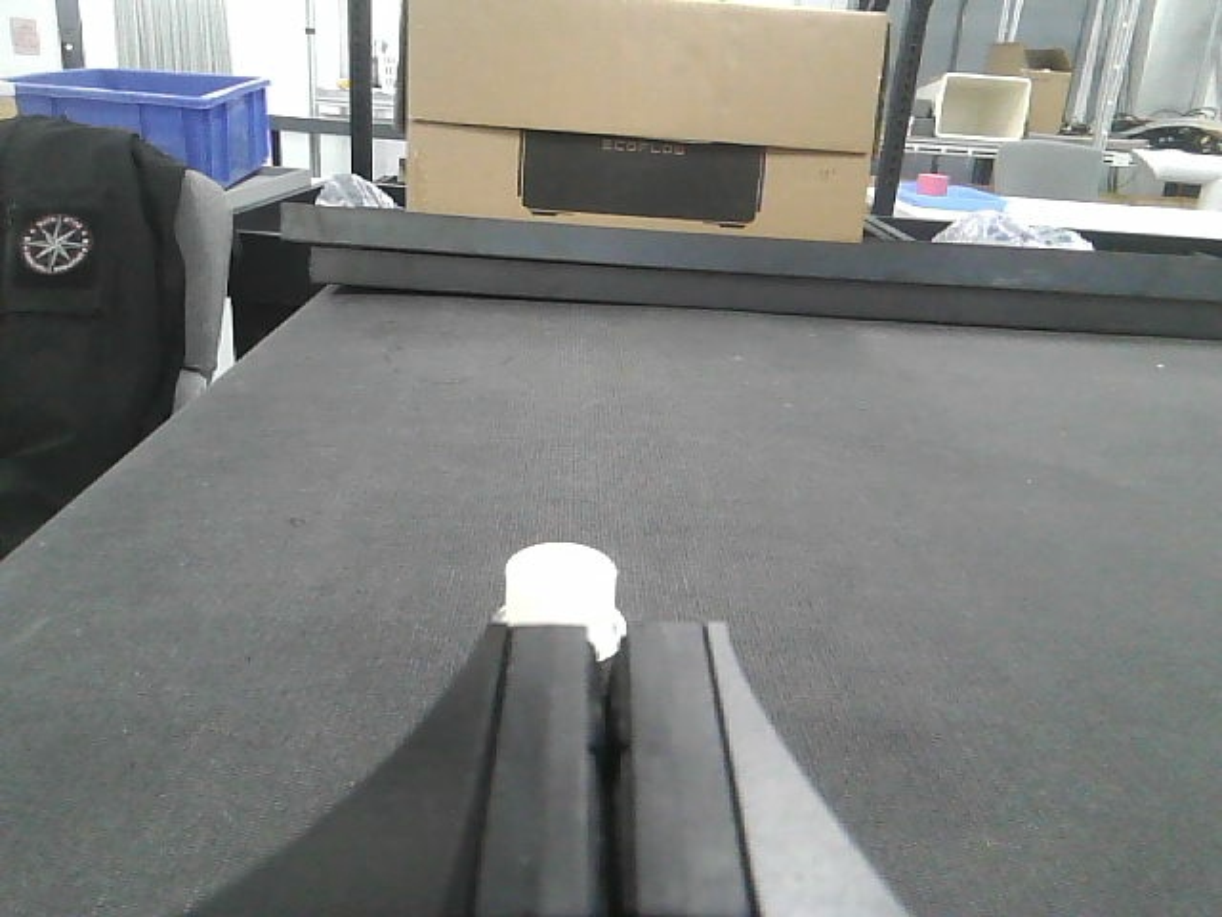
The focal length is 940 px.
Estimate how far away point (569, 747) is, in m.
0.084
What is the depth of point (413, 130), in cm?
96.4
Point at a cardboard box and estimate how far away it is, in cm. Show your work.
Location: (701, 115)
Endpoints: (408, 96), (875, 127)
Size in pixels = √((875 - 408)² + (127 - 96)²) = 468 px
Actual size ≈ 46.6 cm
Distance from the camera = focal length · actual size / size in pixels = 940 · 46.6 / 468 = 93.6 cm
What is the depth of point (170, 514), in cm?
49.2
